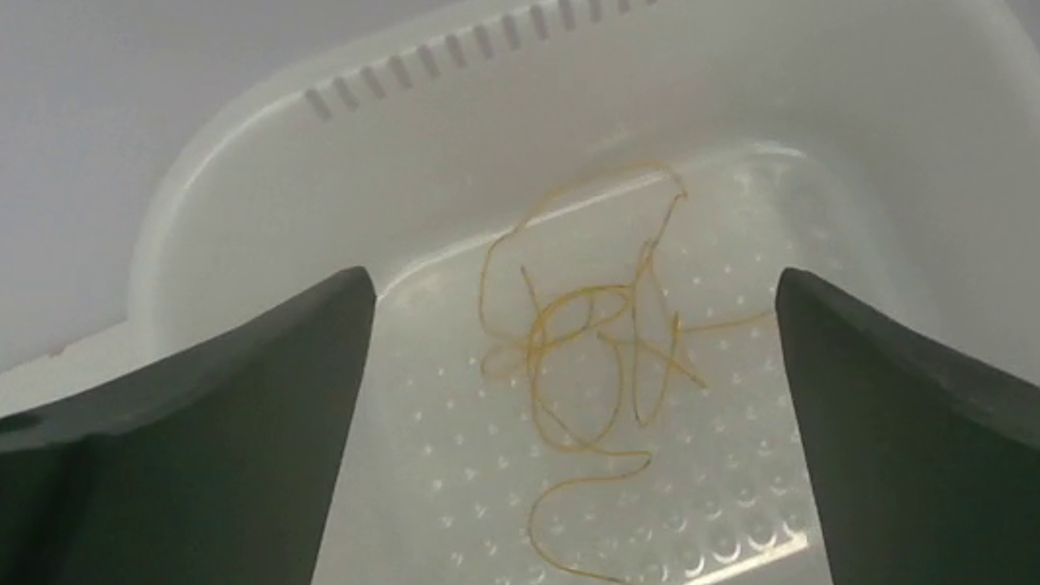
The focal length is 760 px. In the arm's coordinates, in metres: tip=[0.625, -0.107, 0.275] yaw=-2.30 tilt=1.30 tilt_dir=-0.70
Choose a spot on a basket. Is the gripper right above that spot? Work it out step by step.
Basket: at (866, 125)
Going straight down, the gripper lands at: (622, 442)
Offset right in the picture: about 0.135 m
Offset up in the picture: about 0.152 m
Picture right, in the arm's axes = (cos(yaw), sin(yaw)) = (cos(-2.30), sin(-2.30)) = (-0.666, -0.746)
Picture up, in the arm's axes = (-sin(yaw), cos(yaw)) = (0.746, -0.666)
Move = offset right * picture right + offset up * picture up = 0.135 * (-0.666, -0.746) + 0.152 * (0.746, -0.666) = (0.023, -0.202) m
Target = tip + move = (0.625, -0.107) + (0.023, -0.202) = (0.648, -0.309) m
Length of the move = sqrt(0.023^2 + (-0.202)^2) = 0.203 m
Lined up (within 0.02 m)? 0.203 >= 0.02, so no
